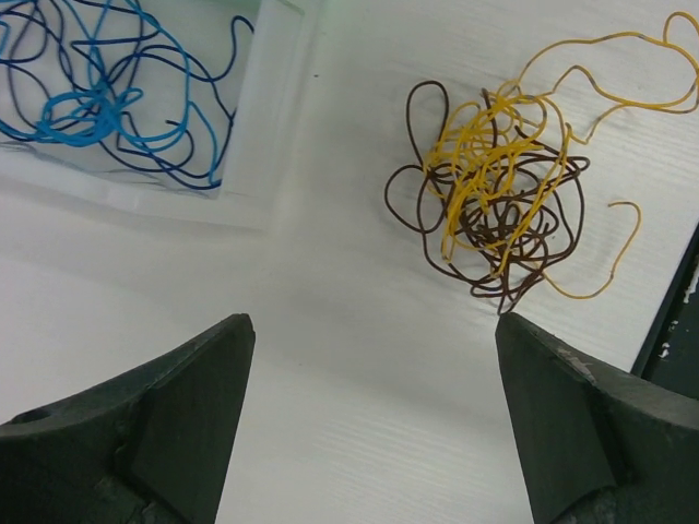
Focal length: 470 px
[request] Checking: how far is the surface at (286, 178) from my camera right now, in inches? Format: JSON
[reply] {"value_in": 10.5}
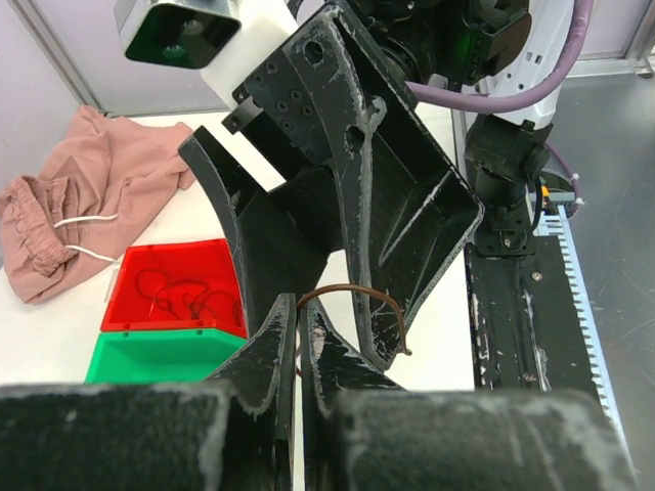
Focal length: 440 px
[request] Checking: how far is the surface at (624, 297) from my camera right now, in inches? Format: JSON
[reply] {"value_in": 20.6}
